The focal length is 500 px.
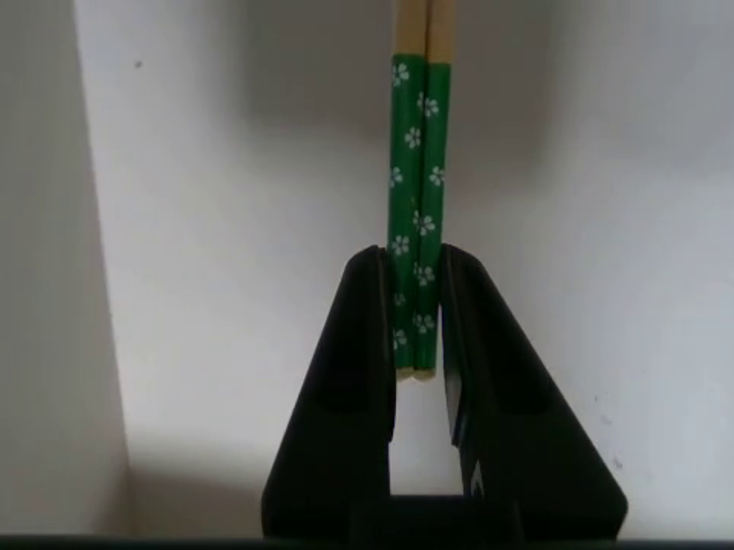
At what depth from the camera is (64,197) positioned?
0.167 m

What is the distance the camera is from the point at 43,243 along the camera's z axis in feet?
0.529

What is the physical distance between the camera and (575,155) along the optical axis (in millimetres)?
167

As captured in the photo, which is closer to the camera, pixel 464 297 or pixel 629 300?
pixel 464 297

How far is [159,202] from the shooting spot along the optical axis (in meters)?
0.184

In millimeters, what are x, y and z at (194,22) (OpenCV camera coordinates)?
(-55, -80, 159)

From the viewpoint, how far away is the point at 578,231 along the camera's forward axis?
0.579ft

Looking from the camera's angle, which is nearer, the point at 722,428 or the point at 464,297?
the point at 464,297

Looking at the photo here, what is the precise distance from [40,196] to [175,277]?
5.4cm

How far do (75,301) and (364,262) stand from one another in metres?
0.119

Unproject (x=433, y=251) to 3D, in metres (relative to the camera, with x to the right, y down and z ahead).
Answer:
(0.016, -0.006, 0.123)

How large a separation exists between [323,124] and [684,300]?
5.73 inches

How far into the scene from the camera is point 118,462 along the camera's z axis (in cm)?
22.7

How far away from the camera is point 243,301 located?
0.651ft

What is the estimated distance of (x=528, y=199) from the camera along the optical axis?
0.173m

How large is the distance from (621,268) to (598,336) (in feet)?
0.094
